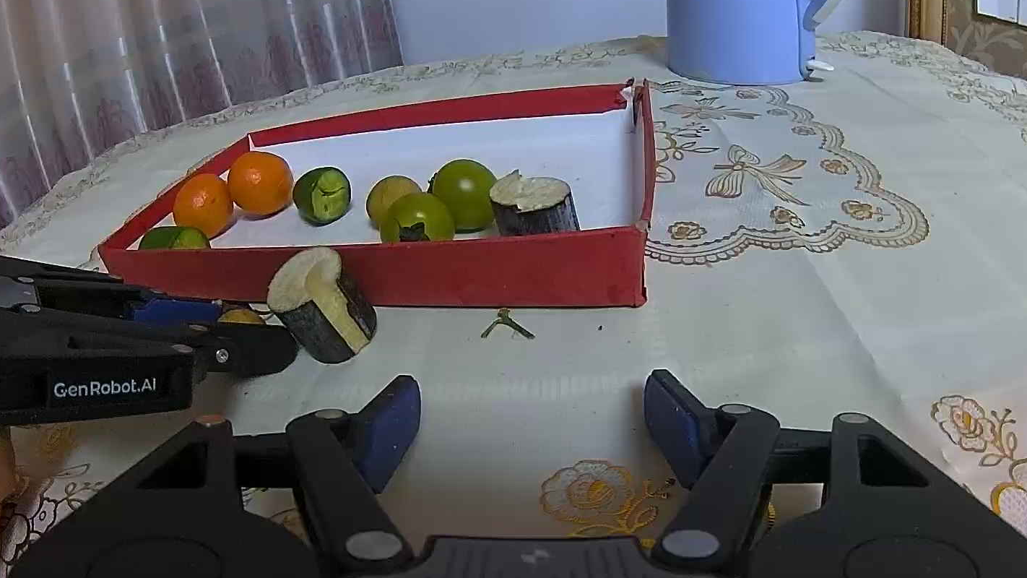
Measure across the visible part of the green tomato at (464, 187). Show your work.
Real size ≈ 3.7 cm
Endpoints: (447, 163), (490, 224)
Apparent size = √((490 - 447)² + (224 - 163)²) = 75 px
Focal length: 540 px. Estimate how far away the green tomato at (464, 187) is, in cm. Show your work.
Distance = focal length · real size / apparent size = 540 · 3.7 / 75 = 26.6 cm
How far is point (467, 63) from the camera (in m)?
0.650
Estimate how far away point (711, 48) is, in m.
0.455
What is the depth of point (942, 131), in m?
0.323
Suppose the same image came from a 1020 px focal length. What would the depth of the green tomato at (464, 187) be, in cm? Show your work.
Distance = focal length · real size / apparent size = 1020 · 3.7 / 75 = 50.3 cm
